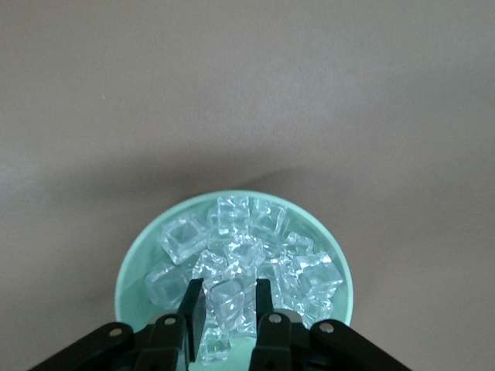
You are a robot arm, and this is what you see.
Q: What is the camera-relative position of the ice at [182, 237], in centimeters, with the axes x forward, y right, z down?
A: [18.2, -4.0, 3.1]
